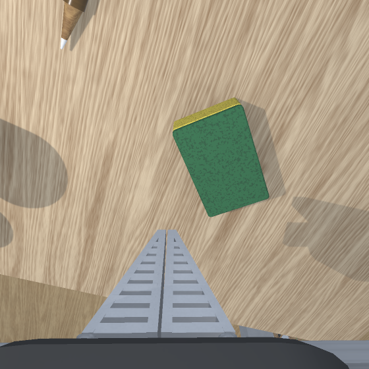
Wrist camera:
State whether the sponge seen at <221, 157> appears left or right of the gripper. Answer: For the sponge seen at <221, 157>, it's right.
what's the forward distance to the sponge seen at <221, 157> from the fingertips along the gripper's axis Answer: About 4.1in along the axis.
